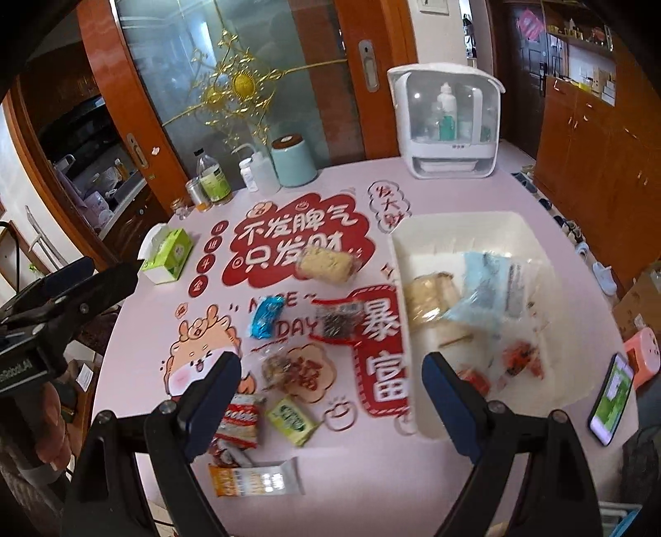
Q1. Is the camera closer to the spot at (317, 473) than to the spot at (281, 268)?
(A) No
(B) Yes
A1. (B) Yes

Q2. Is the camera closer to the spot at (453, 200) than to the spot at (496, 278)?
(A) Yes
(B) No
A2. (B) No

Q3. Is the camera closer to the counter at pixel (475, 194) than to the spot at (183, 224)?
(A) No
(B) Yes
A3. (B) Yes

